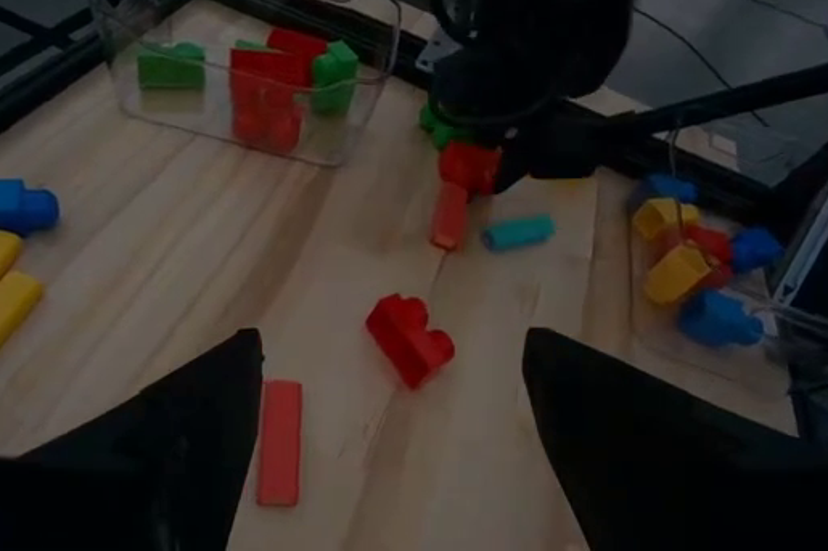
If the next step is backing off from the red bar, which way, left or right in the camera image, should the gripper head? Format: JSON
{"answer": "right"}
Turn the image a quarter turn anticlockwise: which of the red block located at <410, 338> or the red bar is then nearer the left-hand edge? Format: JSON
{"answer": "the red block"}
After a left-right flip of the image, is the red bar to the right or left of the red block located at <410, 338>? Format: JSON
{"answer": "right"}
